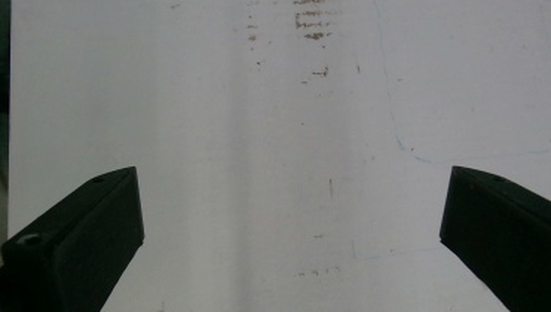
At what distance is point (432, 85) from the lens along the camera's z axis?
0.975ft

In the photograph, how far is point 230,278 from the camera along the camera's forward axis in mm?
239

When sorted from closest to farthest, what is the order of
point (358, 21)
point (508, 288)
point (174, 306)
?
1. point (508, 288)
2. point (174, 306)
3. point (358, 21)

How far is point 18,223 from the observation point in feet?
0.71

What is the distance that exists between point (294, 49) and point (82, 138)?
183mm

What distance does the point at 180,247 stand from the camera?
236mm

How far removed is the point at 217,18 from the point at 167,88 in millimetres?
73

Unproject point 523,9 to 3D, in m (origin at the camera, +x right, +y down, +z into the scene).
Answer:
(0.245, -0.145, 0.330)

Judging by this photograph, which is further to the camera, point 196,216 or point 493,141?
point 493,141

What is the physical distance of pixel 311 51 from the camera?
0.28m

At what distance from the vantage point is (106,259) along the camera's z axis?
7.3 cm

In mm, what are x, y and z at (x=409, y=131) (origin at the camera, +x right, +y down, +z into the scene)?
(116, -21, 286)

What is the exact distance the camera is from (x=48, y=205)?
223 millimetres

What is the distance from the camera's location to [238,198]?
0.25 metres

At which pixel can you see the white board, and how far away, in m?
[245, 131], 0.258 m

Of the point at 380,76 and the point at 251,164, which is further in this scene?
the point at 380,76

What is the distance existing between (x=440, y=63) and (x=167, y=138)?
252mm

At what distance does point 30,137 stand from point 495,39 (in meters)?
0.41
